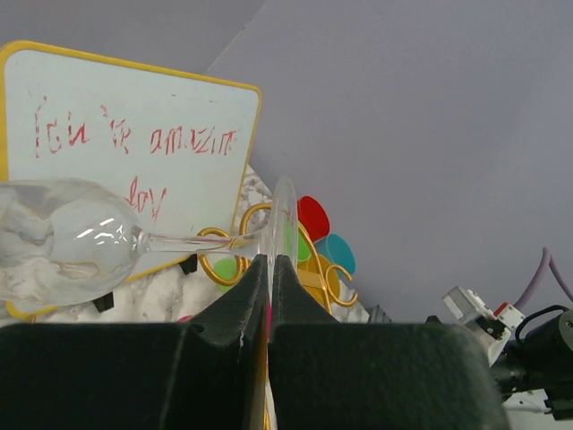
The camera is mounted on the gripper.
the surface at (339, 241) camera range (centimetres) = 67.4
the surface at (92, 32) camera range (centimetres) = 45.0
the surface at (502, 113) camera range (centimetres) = 66.5
